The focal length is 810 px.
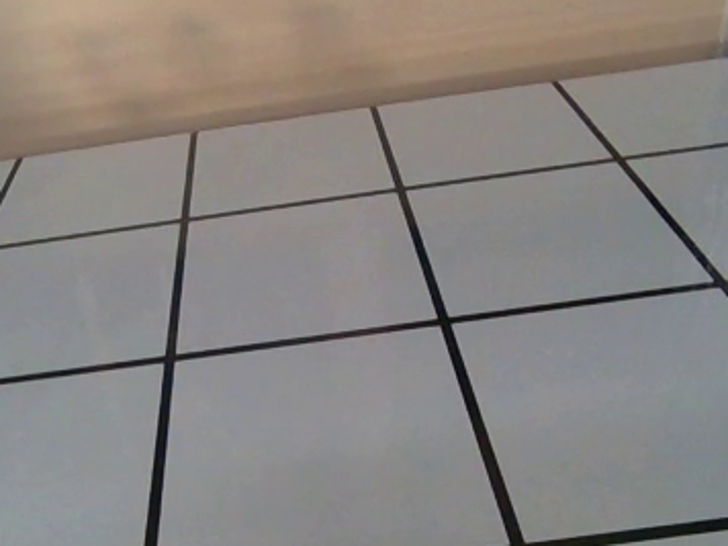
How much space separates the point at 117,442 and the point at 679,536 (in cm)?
16.8

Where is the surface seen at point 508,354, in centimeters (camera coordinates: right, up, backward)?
(4.8, -2.8, -27.7)

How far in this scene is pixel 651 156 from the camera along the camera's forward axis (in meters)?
0.384

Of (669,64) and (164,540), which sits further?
(669,64)

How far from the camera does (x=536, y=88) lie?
45.6cm

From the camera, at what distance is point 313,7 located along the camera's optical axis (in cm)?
46.1

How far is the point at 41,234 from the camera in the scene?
0.371 meters

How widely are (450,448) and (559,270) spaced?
0.101 metres

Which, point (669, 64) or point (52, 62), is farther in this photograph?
point (669, 64)

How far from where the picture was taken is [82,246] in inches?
14.13

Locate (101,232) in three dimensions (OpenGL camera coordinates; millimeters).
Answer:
(-122, 19, -368)

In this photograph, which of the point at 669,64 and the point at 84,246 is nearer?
the point at 84,246

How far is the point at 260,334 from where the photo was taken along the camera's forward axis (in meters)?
0.296

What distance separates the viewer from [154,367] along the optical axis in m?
0.285

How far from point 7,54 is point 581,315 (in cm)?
34.9

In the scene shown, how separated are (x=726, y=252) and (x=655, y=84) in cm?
16.0

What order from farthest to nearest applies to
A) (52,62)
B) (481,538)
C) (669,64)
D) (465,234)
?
(669,64) → (52,62) → (465,234) → (481,538)

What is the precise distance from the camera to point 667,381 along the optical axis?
262mm

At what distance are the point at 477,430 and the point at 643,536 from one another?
5.6 centimetres

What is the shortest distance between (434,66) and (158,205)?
0.631 ft

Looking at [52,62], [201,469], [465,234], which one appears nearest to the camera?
[201,469]

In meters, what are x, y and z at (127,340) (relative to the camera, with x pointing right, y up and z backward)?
(-0.089, -0.025, -0.299)

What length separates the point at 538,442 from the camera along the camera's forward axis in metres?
0.243
